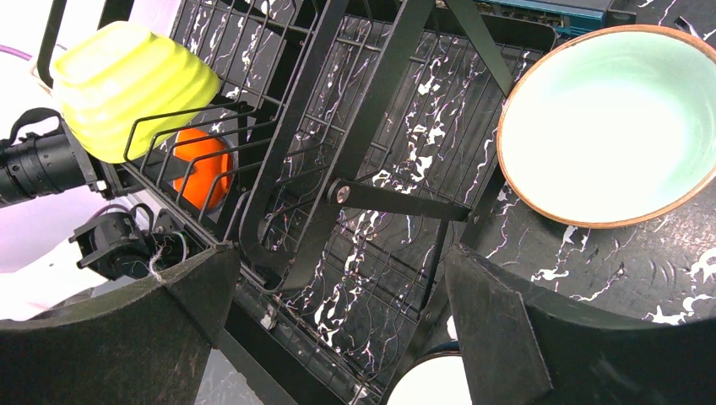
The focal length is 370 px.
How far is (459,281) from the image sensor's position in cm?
12.7

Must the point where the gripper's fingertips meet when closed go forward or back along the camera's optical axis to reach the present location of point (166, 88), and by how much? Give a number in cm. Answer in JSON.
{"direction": "forward", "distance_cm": 8.5}

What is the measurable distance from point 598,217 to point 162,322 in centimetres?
22.6

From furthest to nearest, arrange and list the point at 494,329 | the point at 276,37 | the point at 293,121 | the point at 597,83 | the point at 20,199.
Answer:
the point at 276,37, the point at 20,199, the point at 597,83, the point at 293,121, the point at 494,329

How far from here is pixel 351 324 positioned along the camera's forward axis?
1.383 ft

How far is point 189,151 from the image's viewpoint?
0.437 meters

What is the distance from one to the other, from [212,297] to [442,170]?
11.80 inches

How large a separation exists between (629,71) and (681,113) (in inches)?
1.47

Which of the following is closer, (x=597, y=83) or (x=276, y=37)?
(x=597, y=83)

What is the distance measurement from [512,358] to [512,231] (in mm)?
273

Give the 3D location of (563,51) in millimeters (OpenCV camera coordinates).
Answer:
(126, -95, 222)

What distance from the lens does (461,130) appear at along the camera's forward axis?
37.3 cm

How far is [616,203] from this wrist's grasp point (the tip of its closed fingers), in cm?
16.8

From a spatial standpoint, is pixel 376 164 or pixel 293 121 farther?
pixel 376 164

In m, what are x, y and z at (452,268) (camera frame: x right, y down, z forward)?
(0.035, 0.023, 0.135)

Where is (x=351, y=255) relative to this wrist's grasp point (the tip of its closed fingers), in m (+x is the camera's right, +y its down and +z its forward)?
(0.000, 0.040, 0.282)

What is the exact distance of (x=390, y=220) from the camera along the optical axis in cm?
40.4

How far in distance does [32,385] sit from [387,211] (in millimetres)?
150

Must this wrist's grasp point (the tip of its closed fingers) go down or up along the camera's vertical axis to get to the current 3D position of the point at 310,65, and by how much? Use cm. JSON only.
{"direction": "up", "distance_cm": 6.6}

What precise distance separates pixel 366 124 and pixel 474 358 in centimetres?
9.5

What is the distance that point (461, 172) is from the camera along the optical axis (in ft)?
1.211

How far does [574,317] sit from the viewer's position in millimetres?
71

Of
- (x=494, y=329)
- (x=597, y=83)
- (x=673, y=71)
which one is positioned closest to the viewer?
(x=494, y=329)

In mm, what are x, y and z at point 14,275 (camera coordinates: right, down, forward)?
(-440, 89, 464)

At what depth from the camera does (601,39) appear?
21.1 cm

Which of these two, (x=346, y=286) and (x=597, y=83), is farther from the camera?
(x=346, y=286)

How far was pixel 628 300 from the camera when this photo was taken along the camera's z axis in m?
0.286
